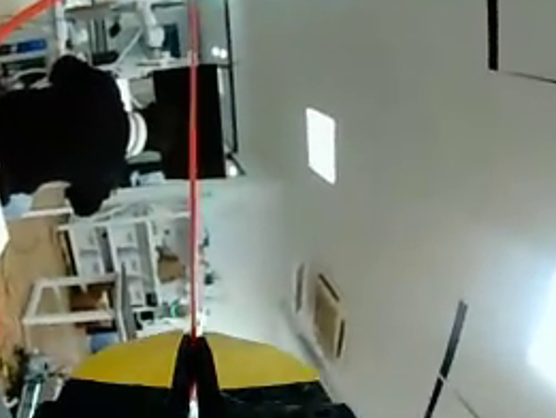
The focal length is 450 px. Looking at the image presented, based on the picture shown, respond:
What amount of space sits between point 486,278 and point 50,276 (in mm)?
3563

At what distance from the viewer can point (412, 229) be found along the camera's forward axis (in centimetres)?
286.3

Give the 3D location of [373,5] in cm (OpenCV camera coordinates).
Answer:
(69.7, -134.1, 279.2)

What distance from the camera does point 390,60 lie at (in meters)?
2.773

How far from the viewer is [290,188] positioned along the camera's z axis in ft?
16.807

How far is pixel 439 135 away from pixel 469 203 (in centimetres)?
43.3

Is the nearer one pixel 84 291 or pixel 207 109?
pixel 207 109

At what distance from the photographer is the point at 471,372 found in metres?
2.333

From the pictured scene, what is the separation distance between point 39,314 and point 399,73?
3.224 m

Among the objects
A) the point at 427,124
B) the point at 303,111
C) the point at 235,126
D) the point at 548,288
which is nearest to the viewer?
the point at 548,288

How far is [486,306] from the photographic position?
219.2 cm

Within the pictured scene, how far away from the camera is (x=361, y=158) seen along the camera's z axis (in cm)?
344.0

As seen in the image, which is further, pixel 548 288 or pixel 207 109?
pixel 207 109

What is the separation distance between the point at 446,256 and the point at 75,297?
146.28 inches

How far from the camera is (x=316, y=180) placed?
4.325 m

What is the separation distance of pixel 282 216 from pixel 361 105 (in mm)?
2485

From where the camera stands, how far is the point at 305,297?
16.559 ft

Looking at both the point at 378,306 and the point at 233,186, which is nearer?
the point at 378,306

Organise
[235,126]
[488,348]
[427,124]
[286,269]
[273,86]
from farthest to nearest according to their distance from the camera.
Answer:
[235,126] > [286,269] > [273,86] > [427,124] > [488,348]

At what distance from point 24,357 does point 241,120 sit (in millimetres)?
4593

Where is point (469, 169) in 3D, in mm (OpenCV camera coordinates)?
(1021, -173, 2227)

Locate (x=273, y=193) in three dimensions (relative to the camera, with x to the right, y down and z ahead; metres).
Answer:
(-0.052, -0.193, 5.484)

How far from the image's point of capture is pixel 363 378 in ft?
12.433
